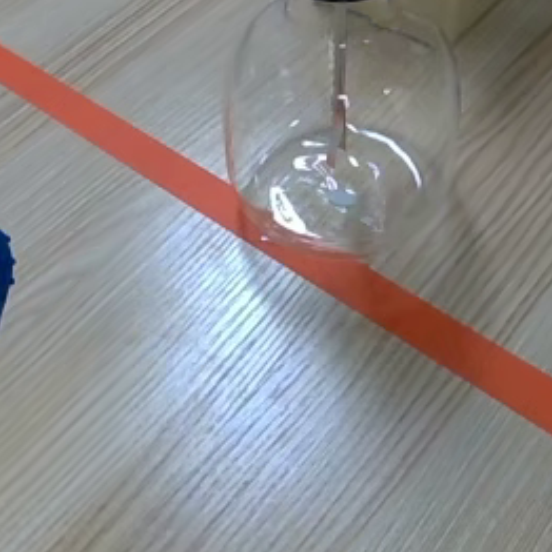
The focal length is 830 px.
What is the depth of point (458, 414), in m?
0.300
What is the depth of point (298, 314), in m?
0.329
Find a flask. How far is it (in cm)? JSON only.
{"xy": [344, 85], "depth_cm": 29.6}
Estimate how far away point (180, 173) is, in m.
0.379
